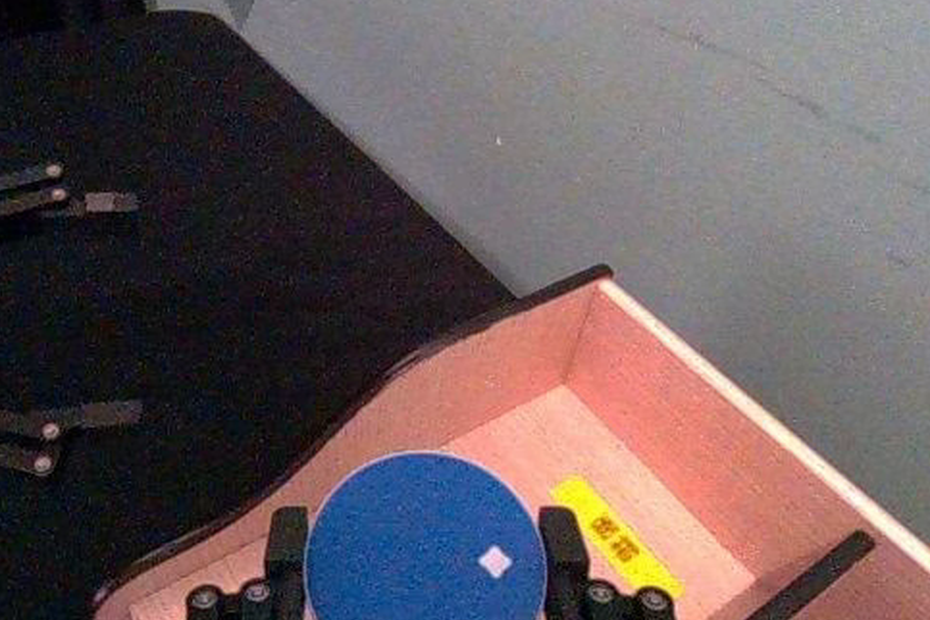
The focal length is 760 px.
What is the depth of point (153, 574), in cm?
22.0
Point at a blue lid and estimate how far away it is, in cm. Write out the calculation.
Location: (413, 565)
Edges: (307, 570), (545, 570)
Span in pixels = 545 - 307 = 238 px
Physical span: about 4.7 cm
Depth = focal length * physical span / span in pixels = 760 * 4.7 / 238 = 15.0 cm
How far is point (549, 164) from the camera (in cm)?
39.9
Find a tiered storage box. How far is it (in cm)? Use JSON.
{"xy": [701, 393], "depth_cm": 23.2}
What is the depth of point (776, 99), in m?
0.279
